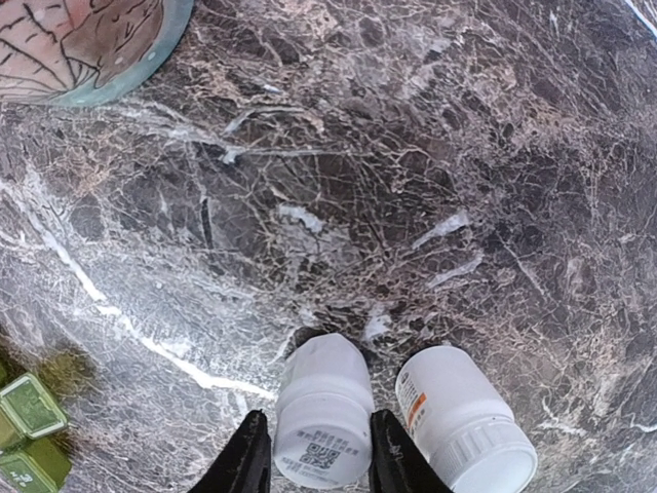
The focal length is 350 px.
> Would you say the point at column 614, row 143 is behind the point at column 571, row 367, depth-wise, from the camera's view? Reply YES or NO.
NO.
> Range to the point at column 344, row 434? Round it. Reply in plain English.
It's 3 inches away.
> What depth does the camera see the point at column 220, row 410 at? Round it. Reply in plain English.
It's 5 inches away.
> Need the closer of the point at column 159, row 326 and the point at column 218, row 471 to the camera. Reply in plain English.
The point at column 218, row 471, by the look of it.
> How far back from the lens is the point at column 185, row 74? Round it. Reply in plain English.
That's 4 inches.
> what's the real distance the point at column 614, row 143 to the point at column 220, row 410
Round it. Reply in plain English.
About 8 inches apart.
